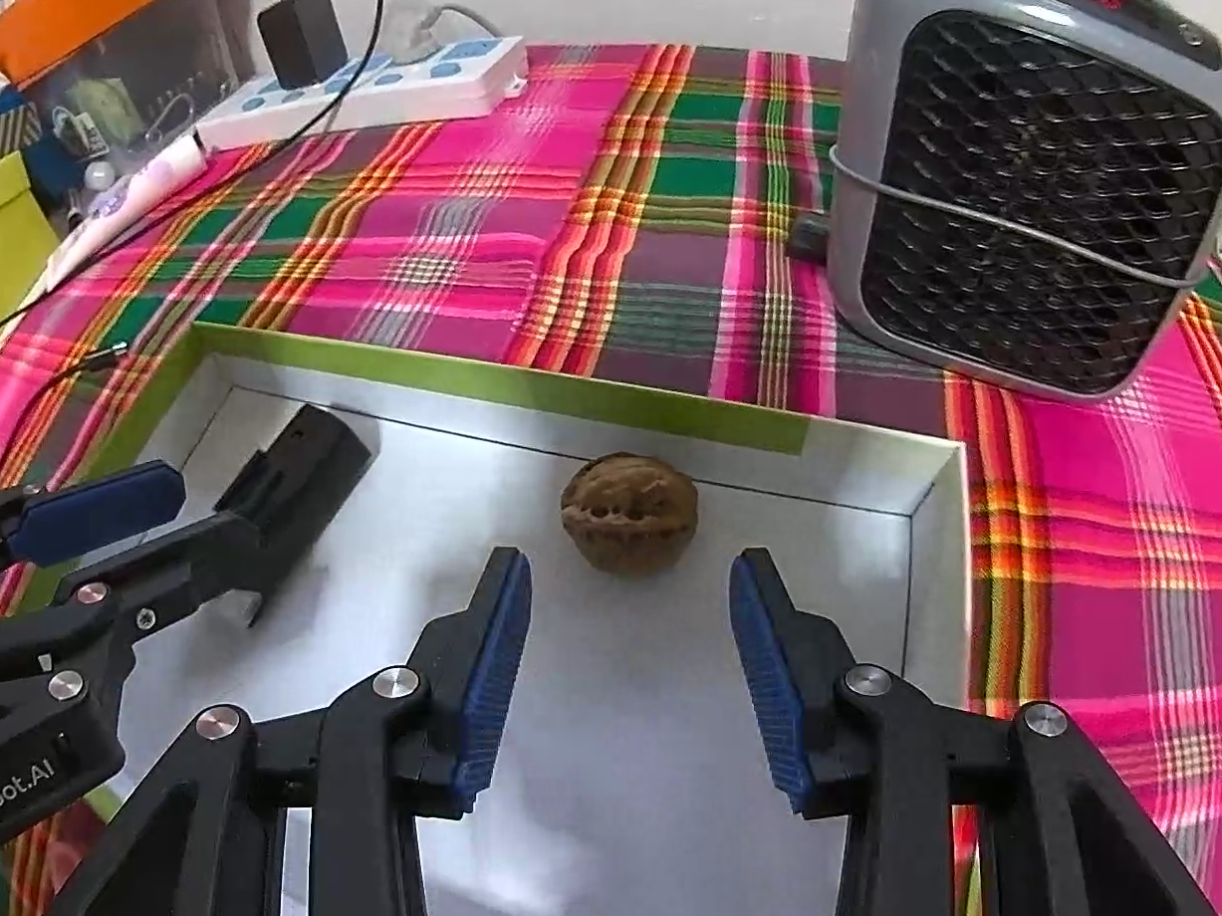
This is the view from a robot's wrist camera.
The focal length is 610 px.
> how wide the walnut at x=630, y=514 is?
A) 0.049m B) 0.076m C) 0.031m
C
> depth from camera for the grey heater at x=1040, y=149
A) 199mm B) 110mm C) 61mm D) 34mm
B
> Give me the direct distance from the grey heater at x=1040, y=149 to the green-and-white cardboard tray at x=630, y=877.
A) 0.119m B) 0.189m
B
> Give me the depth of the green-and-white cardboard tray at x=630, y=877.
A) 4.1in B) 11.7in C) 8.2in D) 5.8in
A
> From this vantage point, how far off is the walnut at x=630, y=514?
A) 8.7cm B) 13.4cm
B
